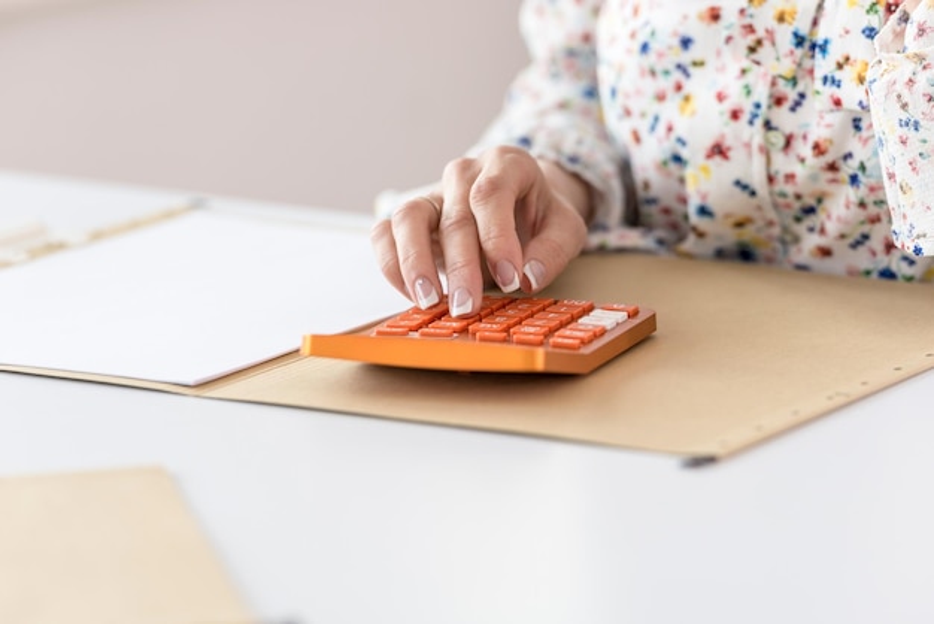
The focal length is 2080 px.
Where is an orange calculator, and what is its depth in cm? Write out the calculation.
Location: (496, 338)
Edge pixels: (302, 347), (654, 329)
Apparent size = sqrt((654 - 302)**2 + (347 - 329)**2) = 352 px
Actual size ~ 14.0 cm
Depth = focal length * actual size / apparent size = 2080 * 14.0 / 352 = 82.7 cm
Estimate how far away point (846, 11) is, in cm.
93.8
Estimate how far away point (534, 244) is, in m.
0.953
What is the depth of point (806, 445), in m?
0.751
